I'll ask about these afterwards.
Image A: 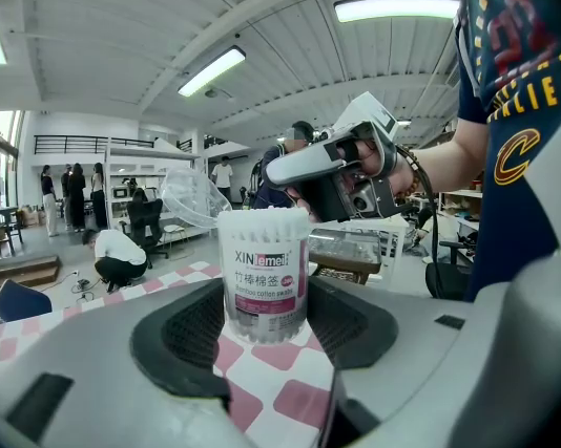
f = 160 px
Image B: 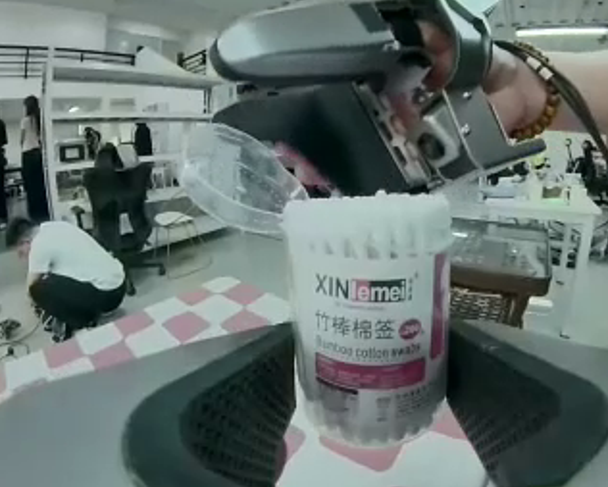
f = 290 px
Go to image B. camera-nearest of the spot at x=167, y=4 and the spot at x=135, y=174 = the spot at x=135, y=174
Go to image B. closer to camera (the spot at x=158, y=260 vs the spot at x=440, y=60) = the spot at x=440, y=60
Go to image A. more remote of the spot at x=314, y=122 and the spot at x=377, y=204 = the spot at x=314, y=122
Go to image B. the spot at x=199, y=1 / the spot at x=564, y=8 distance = 475 centimeters
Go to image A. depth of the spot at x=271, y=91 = 236 centimeters
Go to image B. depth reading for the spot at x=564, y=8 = 196 centimeters
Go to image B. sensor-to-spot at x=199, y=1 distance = 284 centimeters
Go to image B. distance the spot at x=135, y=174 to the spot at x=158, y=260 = 92 centimeters
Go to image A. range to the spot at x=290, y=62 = 159 centimeters
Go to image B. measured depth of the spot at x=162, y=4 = 269 centimeters
